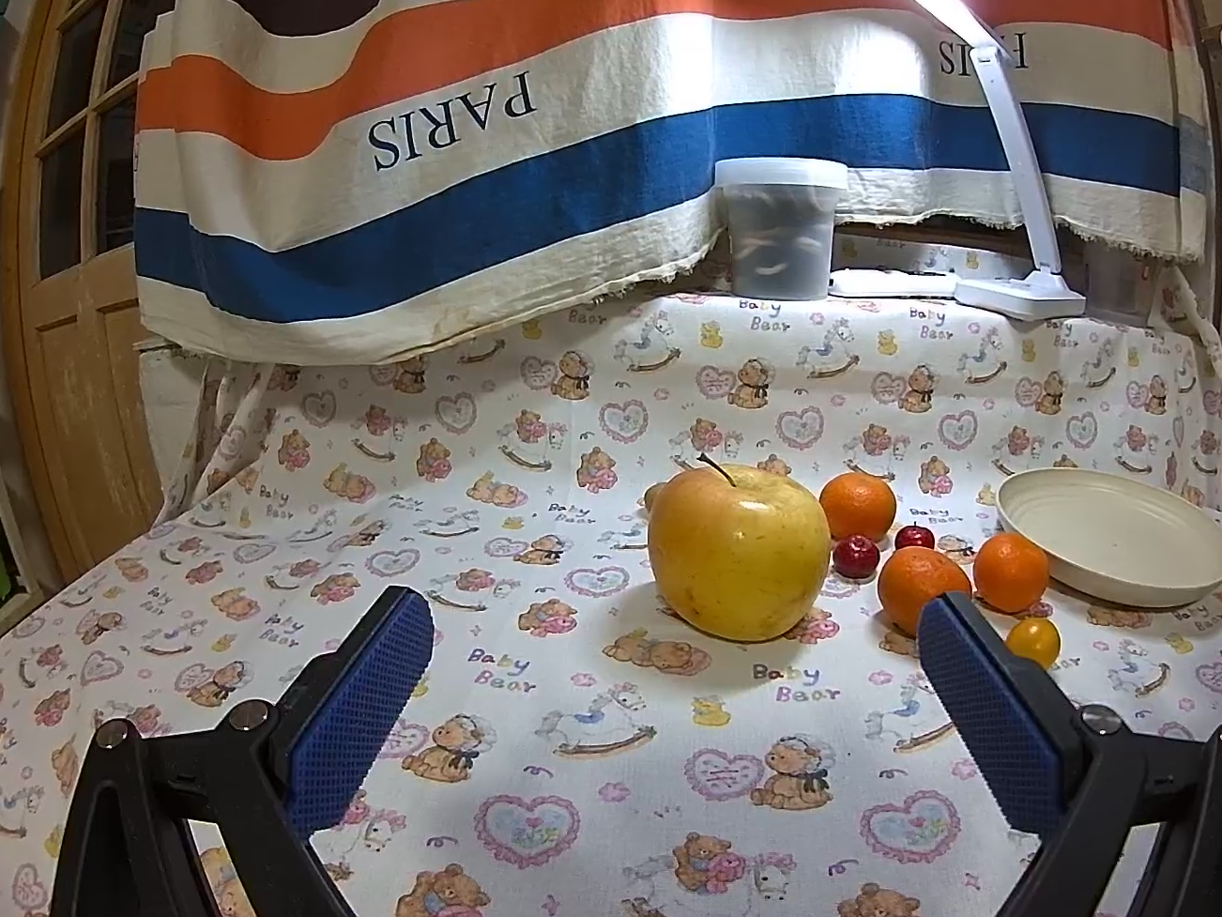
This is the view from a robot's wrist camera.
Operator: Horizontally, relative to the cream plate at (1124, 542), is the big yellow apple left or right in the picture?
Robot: left
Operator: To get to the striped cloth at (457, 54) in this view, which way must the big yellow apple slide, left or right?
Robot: left
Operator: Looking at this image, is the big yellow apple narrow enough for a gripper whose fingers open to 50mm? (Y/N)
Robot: N
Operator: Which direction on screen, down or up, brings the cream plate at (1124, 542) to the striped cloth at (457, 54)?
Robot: up
